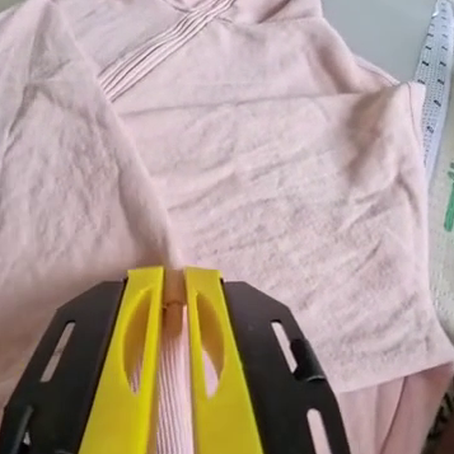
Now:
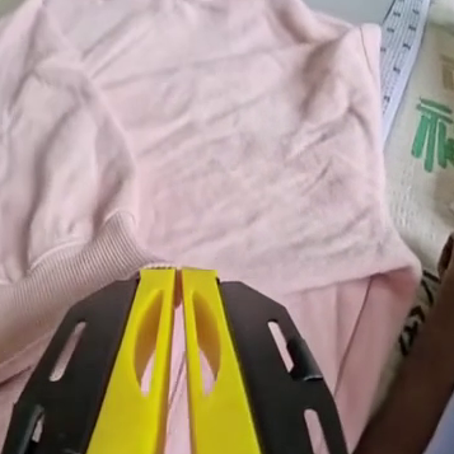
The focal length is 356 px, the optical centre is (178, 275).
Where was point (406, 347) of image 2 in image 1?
[435, 434]
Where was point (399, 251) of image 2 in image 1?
[444, 344]
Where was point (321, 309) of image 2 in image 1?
[365, 401]
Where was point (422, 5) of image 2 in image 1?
[448, 56]
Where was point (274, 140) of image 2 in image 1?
[323, 208]
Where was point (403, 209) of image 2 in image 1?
[436, 288]
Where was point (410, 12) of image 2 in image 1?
[437, 63]
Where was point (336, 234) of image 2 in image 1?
[385, 325]
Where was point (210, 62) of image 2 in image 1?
[249, 101]
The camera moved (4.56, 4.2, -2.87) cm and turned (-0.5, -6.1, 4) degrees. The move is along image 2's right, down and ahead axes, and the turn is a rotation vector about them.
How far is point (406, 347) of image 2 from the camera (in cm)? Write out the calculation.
Same point in image 1: (435, 434)
Lens distortion: too large to triangulate
Estimated depth ≈ 19.1 cm
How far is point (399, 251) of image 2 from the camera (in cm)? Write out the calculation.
Same point in image 1: (444, 344)
Lens distortion: too large to triangulate
Estimated depth ≈ 18.3 cm
